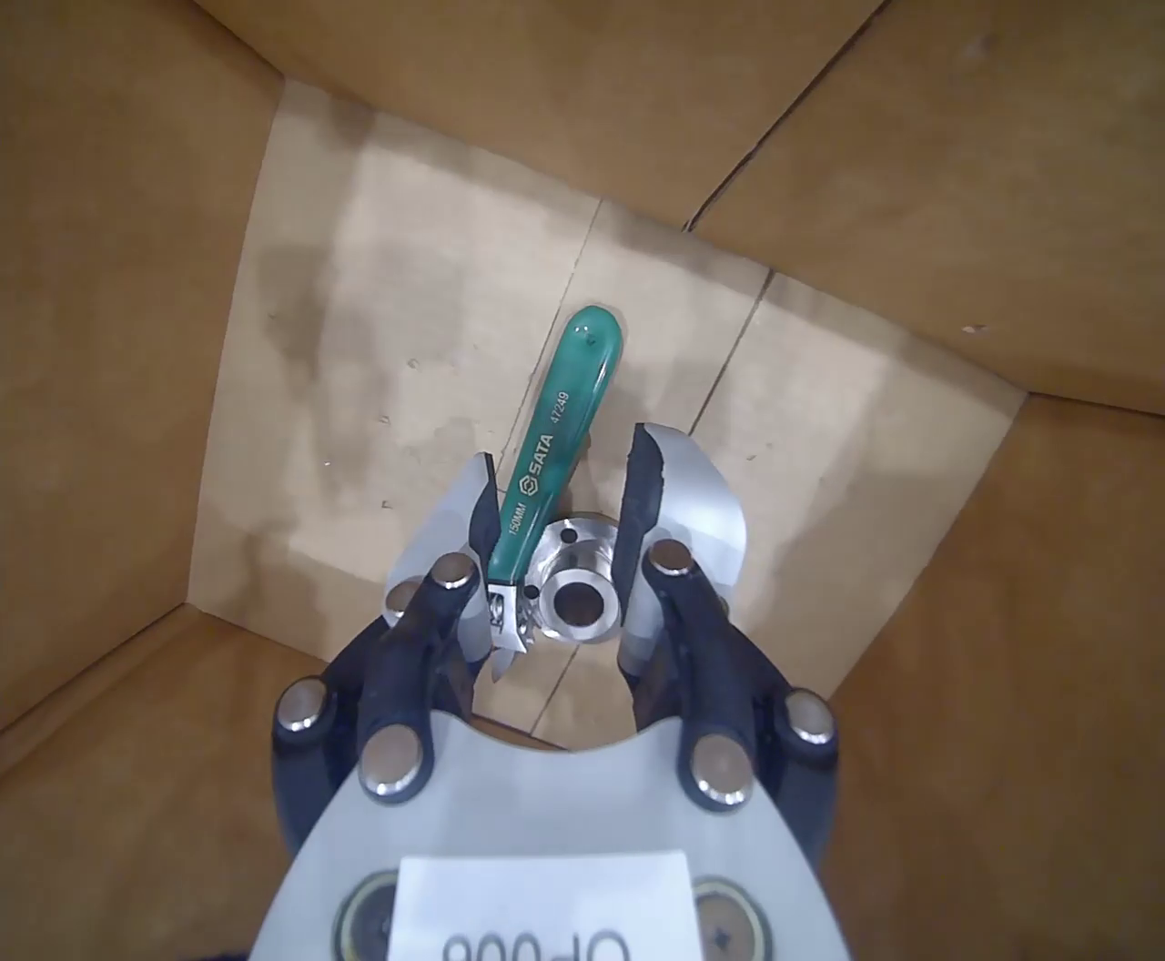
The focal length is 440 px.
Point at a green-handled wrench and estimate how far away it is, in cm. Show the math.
Position in the image: (588, 348)
Endpoints: (514, 466), (566, 483)
Size in pixels = sqrt((566 - 514)^2 + (483 - 466)^2) = 55 px
Actual size ≈ 2.0 cm
Depth = focal length * actual size / size in pixels = 440 * 2.0 / 55 = 16.0 cm
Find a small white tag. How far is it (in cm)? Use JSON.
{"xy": [608, 905], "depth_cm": 4.3}
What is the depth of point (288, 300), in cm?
15.8
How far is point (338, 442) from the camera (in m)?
0.170
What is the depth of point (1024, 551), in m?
0.125
